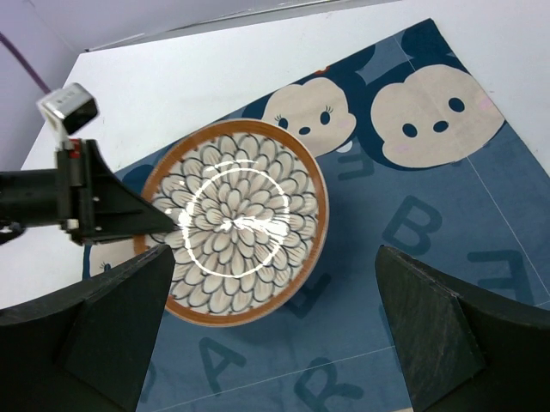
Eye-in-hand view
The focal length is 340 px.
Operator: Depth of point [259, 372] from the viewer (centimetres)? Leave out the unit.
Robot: 34.6
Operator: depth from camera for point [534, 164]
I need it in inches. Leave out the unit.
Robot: 12.6
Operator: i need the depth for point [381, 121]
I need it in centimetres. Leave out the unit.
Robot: 40.4
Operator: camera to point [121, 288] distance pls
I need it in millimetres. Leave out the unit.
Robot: 101
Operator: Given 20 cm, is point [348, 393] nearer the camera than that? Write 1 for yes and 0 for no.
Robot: 0
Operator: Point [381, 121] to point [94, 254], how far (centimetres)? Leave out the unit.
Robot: 44.7
